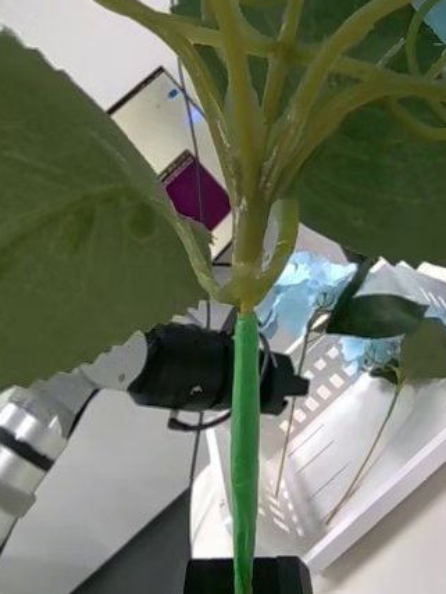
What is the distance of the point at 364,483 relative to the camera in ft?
2.05

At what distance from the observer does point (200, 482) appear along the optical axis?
93.9 centimetres

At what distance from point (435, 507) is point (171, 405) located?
0.28m

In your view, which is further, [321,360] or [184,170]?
[184,170]

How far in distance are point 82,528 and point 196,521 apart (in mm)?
1996

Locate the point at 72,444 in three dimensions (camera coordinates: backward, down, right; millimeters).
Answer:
(-2452, 666, -673)

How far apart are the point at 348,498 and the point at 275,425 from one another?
0.627 feet

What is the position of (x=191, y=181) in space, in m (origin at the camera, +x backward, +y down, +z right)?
(-1.949, -0.412, -0.113)

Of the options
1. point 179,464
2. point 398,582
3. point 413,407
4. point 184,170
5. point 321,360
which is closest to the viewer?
point 398,582

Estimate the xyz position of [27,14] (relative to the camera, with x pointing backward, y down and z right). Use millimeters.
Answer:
(-1888, -975, -675)

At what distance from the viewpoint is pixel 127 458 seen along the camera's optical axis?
2.51m

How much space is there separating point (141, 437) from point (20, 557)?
0.87 meters

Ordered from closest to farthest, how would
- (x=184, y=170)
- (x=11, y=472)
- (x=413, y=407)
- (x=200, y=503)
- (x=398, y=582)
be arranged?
(x=11, y=472) < (x=398, y=582) < (x=413, y=407) < (x=200, y=503) < (x=184, y=170)

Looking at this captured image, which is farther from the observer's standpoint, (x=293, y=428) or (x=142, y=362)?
(x=293, y=428)

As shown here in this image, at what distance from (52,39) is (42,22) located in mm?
60

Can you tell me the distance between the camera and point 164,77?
1.93 meters

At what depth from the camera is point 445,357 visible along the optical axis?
0.58 m

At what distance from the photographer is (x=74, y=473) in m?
2.50

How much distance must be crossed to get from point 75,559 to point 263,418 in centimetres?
230.4

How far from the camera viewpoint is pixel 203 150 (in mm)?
1985

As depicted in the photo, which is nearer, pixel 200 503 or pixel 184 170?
pixel 200 503

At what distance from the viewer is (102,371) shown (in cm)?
49.0

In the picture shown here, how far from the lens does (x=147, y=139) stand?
1900 mm
